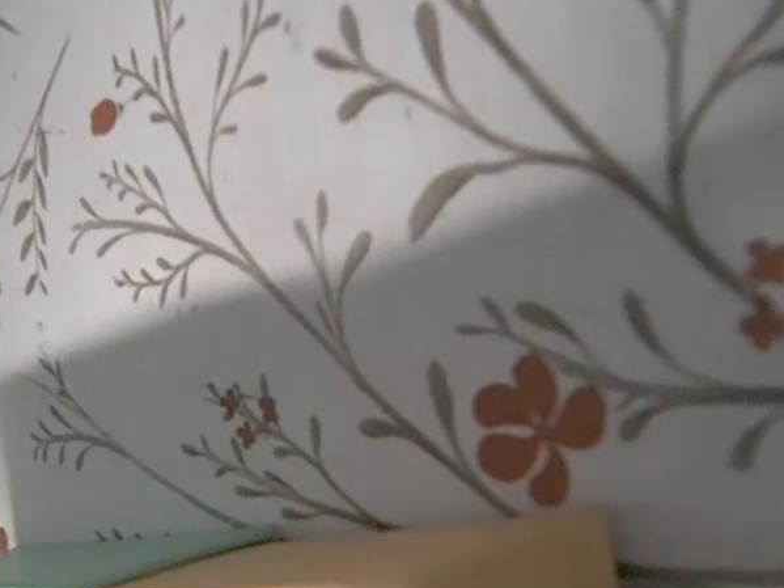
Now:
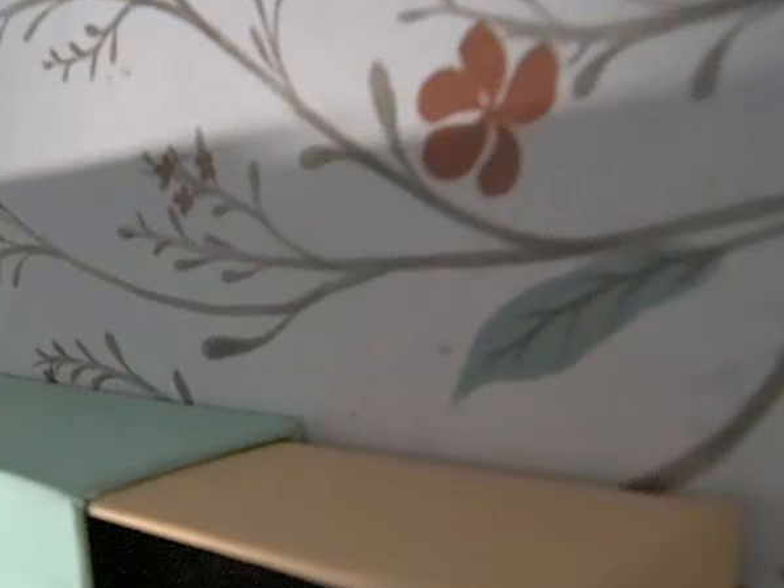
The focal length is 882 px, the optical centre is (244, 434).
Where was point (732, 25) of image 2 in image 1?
[767, 415]
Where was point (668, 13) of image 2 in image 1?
[708, 390]
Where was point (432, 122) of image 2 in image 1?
[487, 427]
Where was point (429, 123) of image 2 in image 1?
[484, 428]
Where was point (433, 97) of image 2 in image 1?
[488, 406]
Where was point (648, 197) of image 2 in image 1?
[689, 543]
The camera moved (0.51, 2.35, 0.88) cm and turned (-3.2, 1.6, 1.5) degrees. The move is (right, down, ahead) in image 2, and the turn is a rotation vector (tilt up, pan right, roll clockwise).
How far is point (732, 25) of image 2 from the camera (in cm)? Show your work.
Same point in image 1: (767, 415)
Lens distortion: small, but non-square pixels can throw off triangulation
Depth ≈ 7.1 cm
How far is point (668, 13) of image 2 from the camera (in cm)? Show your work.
Same point in image 1: (708, 390)
Lens distortion: small, but non-square pixels can throw off triangulation
Depth ≈ 7.5 cm
